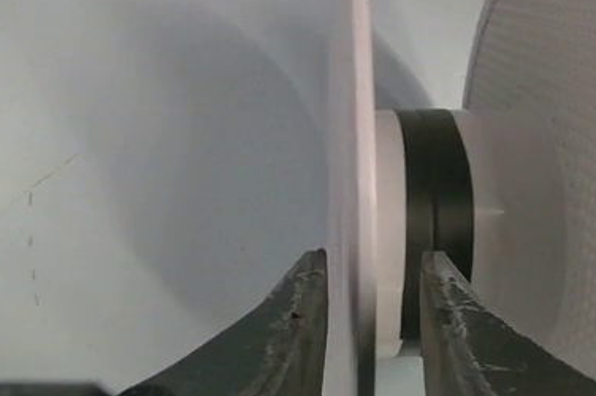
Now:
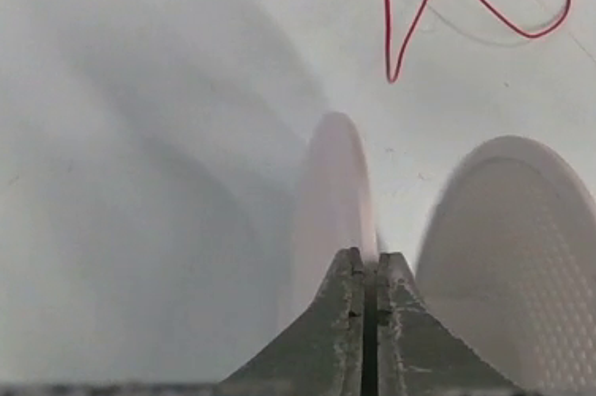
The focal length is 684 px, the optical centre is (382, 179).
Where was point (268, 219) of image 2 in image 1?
[321, 198]
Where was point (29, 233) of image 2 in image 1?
[86, 211]
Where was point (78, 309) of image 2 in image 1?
[132, 286]
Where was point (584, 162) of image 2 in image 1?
out of view
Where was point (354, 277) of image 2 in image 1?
on the gripper
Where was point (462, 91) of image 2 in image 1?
hidden
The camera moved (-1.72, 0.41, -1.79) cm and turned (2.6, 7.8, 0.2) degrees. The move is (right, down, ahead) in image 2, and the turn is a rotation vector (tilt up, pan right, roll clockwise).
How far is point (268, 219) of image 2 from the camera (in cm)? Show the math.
Same point in image 1: (321, 198)
Lens distortion: small
With the camera's turn undone = (321, 198) rotated by (-2.6, -7.8, -0.2) degrees = (225, 230)
Parallax in x = 225 - 268 = -43 px
Pixels from centre = 225 - 382 = -157 px
Depth = (focal length * move right - pixels from centre * move ahead) / parallax = (684 * (-1.72) - (-157) * (-1.79)) / (-43) = (-1176.48 - 281.03) / (-43) = -1457.51 / (-43) = 33.9 cm
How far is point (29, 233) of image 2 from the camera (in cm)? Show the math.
Same point in image 1: (86, 211)
Lens distortion: small
With the camera's turn undone = (86, 211) rotated by (-2.6, -7.8, -0.2) degrees = (-33, 247)
Parallax in x = -33 - 29 = -62 px
Pixels from centre = -33 - 382 = -415 px
Depth = (focal length * move right - pixels from centre * move ahead) / parallax = (684 * (-1.72) - (-415) * (-1.79)) / (-62) = (-1176.48 - 742.85) / (-62) = -1919.33 / (-62) = 31.0 cm
